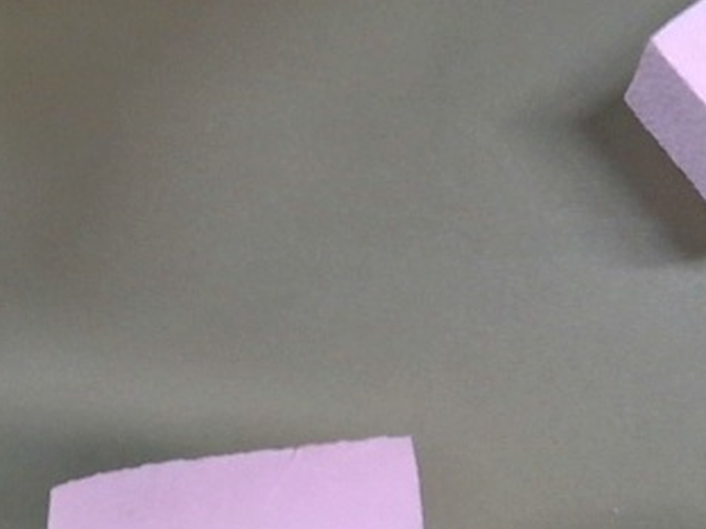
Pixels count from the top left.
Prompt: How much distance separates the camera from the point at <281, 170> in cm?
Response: 29.5 cm

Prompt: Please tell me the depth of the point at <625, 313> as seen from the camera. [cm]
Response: 27.1 cm

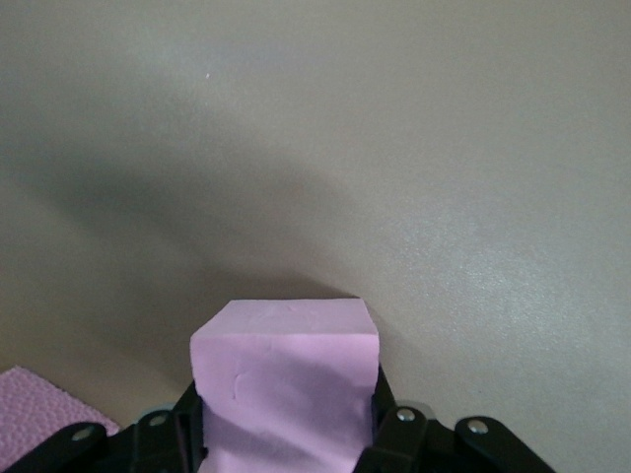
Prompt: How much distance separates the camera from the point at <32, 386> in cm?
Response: 18.2 cm

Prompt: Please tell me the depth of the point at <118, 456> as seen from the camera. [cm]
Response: 10.3 cm

